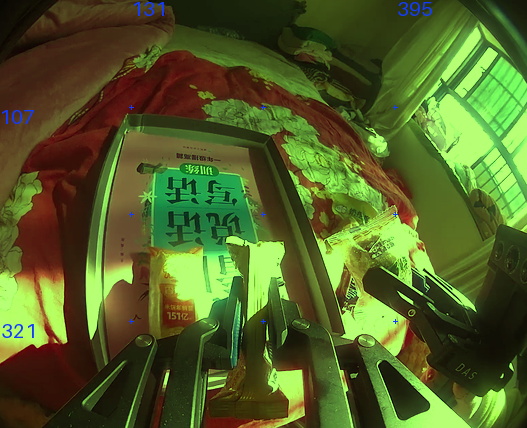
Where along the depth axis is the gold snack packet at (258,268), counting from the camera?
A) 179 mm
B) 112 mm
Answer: B
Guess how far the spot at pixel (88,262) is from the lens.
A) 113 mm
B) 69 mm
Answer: A
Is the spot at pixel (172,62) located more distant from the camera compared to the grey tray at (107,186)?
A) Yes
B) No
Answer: A
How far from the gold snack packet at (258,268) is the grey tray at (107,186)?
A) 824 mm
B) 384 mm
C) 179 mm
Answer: C
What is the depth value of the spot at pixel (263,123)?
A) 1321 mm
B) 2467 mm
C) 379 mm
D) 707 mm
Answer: C
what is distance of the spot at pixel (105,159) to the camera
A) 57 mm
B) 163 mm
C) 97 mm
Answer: B
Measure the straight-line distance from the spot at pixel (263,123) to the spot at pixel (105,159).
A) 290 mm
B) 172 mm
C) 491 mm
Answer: A
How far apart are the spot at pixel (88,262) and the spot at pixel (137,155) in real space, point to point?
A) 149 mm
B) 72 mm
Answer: A
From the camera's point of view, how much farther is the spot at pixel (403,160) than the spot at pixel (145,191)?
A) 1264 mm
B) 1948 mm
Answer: A
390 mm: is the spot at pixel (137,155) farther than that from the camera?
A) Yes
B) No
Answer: B
